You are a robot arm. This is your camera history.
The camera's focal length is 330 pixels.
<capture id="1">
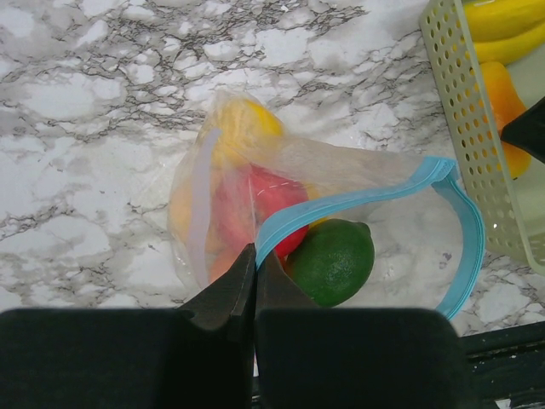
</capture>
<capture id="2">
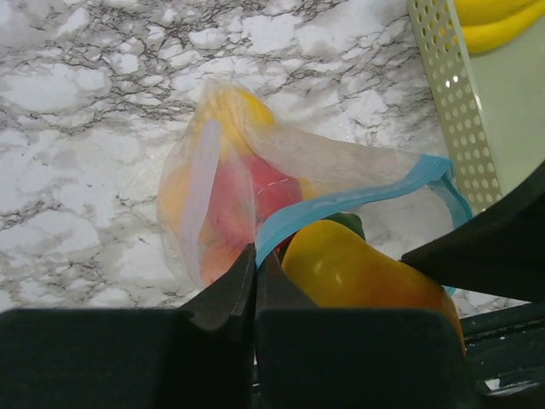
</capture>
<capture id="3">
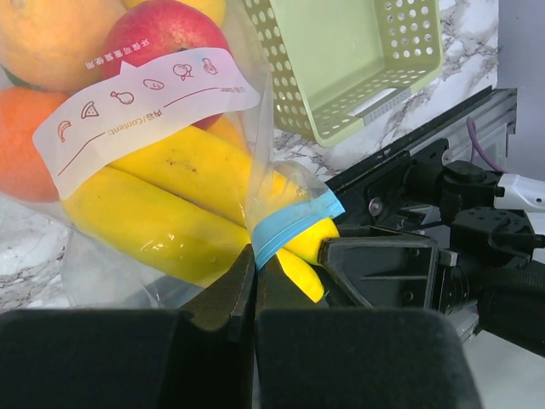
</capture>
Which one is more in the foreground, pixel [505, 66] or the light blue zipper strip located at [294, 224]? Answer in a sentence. Of pixel [505, 66] and the light blue zipper strip located at [294, 224], nearest the camera position is the light blue zipper strip located at [294, 224].
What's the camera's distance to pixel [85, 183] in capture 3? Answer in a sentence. The depth of pixel [85, 183] in capture 3 is 14.5 centimetres.
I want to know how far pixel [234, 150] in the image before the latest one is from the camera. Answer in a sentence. The z-distance from the camera to pixel [234, 150] in the image before the latest one is 30.8 centimetres.
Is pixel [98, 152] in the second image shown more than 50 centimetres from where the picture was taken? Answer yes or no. No
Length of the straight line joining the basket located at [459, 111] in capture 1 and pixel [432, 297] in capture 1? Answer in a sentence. A straight line from the basket located at [459, 111] in capture 1 to pixel [432, 297] in capture 1 would be 20.1 centimetres long.
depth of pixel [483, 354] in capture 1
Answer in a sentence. Measured from the camera, pixel [483, 354] in capture 1 is 37.5 centimetres away.
